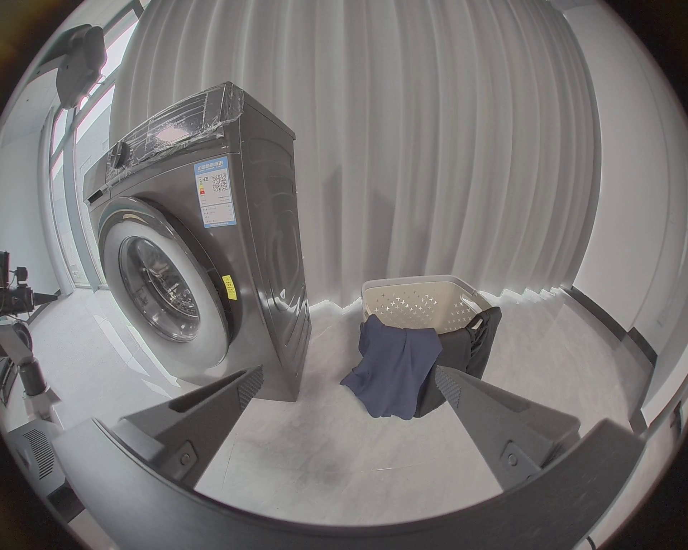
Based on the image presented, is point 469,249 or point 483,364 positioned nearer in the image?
point 483,364

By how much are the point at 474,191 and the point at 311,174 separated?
0.773 m

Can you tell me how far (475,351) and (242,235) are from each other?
62.3cm

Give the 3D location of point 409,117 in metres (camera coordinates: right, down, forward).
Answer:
(0.268, -0.647, 0.605)

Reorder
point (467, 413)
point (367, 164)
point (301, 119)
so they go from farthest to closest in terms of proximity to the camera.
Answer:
point (367, 164), point (301, 119), point (467, 413)

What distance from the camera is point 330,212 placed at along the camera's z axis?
32.65 inches

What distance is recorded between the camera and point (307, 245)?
0.886 metres

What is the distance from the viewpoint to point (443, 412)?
506 millimetres

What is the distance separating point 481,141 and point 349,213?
0.722 metres

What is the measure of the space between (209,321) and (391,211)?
2.544ft

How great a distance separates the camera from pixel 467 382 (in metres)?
0.073

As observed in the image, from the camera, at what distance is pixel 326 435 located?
0.467 m

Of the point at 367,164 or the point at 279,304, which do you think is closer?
the point at 279,304

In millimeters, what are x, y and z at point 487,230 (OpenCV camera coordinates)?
(776, -242, 850)

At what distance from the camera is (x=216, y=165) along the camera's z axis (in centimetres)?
23.0

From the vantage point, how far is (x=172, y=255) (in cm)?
27.2

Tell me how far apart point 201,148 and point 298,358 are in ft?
2.133

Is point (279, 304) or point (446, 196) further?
point (446, 196)

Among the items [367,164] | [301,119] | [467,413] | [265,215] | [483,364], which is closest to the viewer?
[467,413]

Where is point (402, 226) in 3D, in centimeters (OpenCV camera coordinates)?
(27.0, -22.1, 83.0)

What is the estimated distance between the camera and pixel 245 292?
1.111 ft

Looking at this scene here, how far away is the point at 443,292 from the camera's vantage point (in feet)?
2.184

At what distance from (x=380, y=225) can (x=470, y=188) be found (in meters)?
0.485
